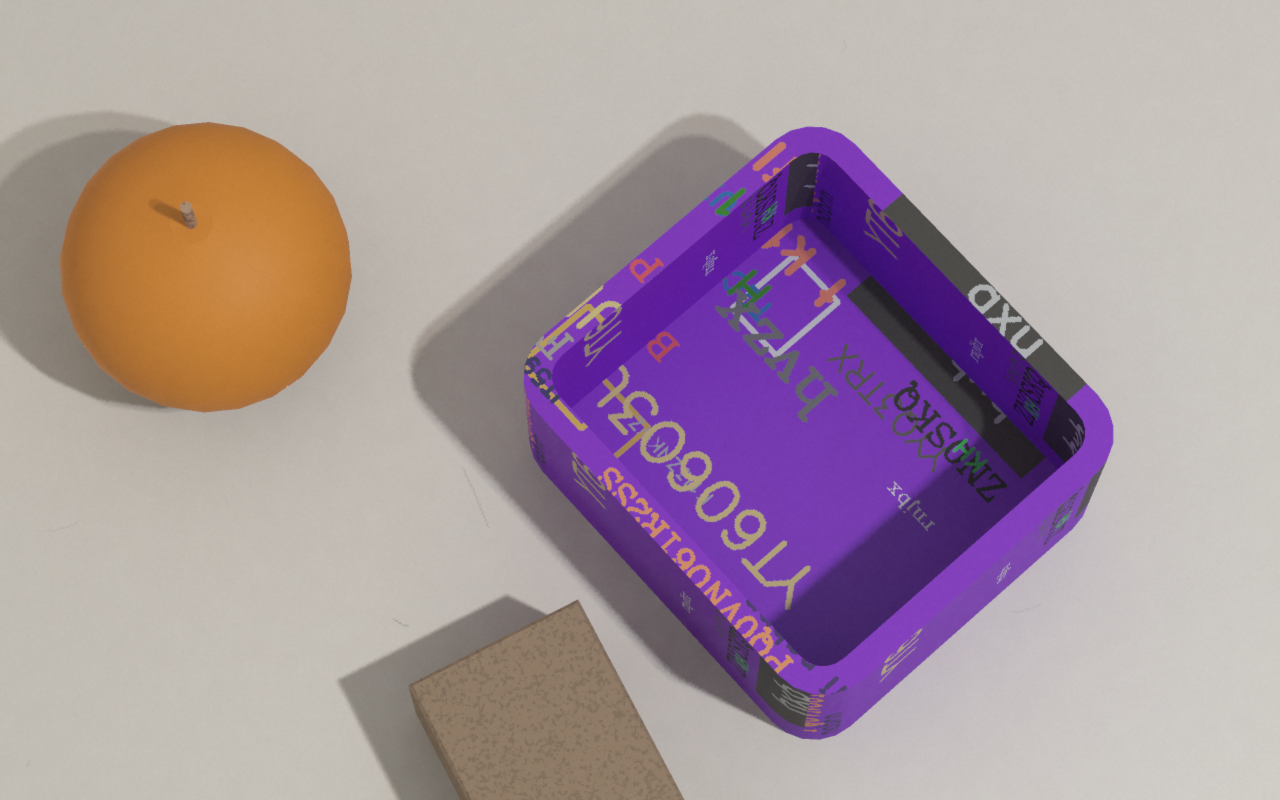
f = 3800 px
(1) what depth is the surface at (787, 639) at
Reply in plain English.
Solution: In camera coordinates, the surface at (787, 639) has a depth of 83.8 centimeters.
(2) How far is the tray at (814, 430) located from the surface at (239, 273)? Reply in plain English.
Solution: Measured point to point, the tray at (814, 430) and the surface at (239, 273) are 13.6 centimeters apart.
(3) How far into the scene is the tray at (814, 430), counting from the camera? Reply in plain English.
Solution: Along the camera's viewing axis, the tray at (814, 430) is 85.2 centimeters out.
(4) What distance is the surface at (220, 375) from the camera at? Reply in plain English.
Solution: Along the camera's viewing axis, the surface at (220, 375) is 81.5 centimeters out.
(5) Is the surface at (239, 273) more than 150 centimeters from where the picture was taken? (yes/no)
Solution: No.
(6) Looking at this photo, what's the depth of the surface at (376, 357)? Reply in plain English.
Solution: The surface at (376, 357) lies at roughly 86.0 centimeters from the camera.
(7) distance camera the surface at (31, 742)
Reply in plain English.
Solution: The surface at (31, 742) appears at a camera distance of 83.4 centimeters.
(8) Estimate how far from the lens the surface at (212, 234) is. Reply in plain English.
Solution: The depth at the surface at (212, 234) is 80.7 centimeters.
